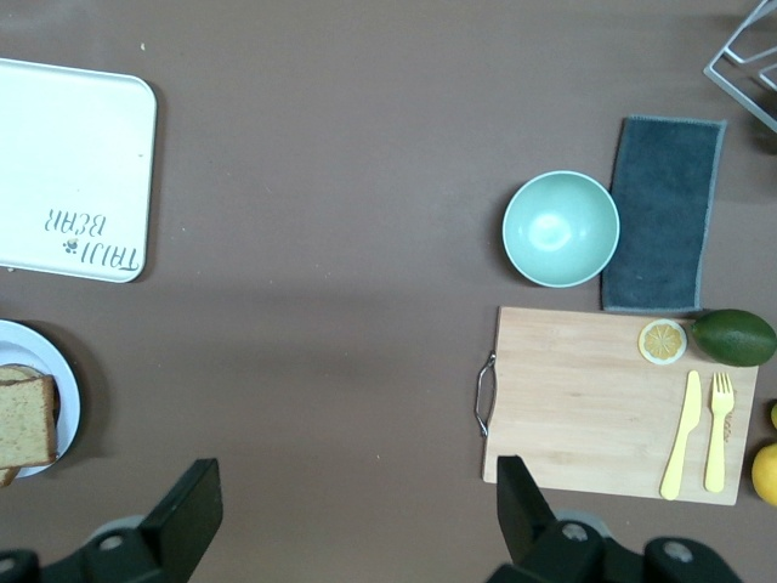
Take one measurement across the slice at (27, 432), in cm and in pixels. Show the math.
True size ≈ 11.4 cm
Edge pixels: (27, 379), (27, 465)
Size in pixels = 465 - 379 = 86 px
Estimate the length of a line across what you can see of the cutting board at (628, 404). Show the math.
True size ≈ 32.7 cm
Edge pixels: (494, 391), (749, 416)
Size in pixels = sqrt((749 - 494)^2 + (416 - 391)^2) = 256 px
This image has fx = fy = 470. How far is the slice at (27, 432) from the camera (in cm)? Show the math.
Distance from the camera = focal length * true size / size in pixels = 470 * 11.4 / 86 = 62.3 cm
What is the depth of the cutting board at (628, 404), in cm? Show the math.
Distance from the camera = focal length * true size / size in pixels = 470 * 32.7 / 256 = 60.0 cm
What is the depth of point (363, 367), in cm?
62.7
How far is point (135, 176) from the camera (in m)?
0.612
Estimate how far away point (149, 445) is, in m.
0.659
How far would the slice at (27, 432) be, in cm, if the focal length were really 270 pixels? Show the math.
Distance from the camera = focal length * true size / size in pixels = 270 * 11.4 / 86 = 35.8 cm
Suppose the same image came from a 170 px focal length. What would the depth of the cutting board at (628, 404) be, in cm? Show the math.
Distance from the camera = focal length * true size / size in pixels = 170 * 32.7 / 256 = 21.7 cm
